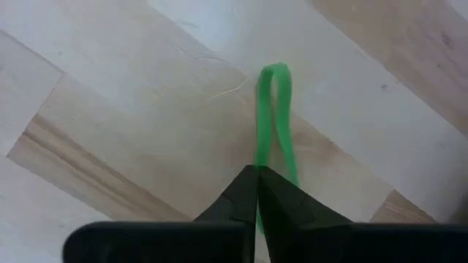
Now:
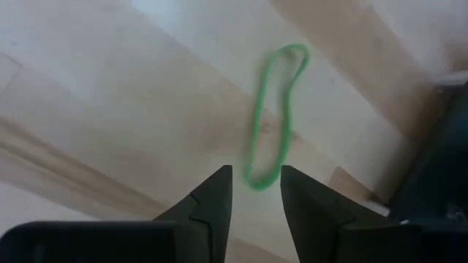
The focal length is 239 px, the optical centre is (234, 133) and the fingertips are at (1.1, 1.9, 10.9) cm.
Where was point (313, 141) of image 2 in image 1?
[358, 156]
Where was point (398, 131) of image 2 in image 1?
out of view
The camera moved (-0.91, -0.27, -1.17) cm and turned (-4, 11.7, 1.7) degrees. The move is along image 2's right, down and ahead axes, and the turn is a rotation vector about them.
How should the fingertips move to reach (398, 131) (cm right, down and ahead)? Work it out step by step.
Same point in image 1: out of view, so can't triangulate
Depth: about 16.3 cm
Right of the camera = (x - centre x) * depth / focal length = (398 - 234) * 16.3 / 239 = 11.2 cm
Down from the camera = (y - centre y) * depth / focal length = (131 - 133) * 16.3 / 239 = -0.1 cm
Offset = (right, down, depth) - fingertips = (11.2, -0.1, 16.3) - (1.1, 1.9, 10.9) = (10.1, -2.0, 5.4) cm
Would the fingertips close on that exact spot? no
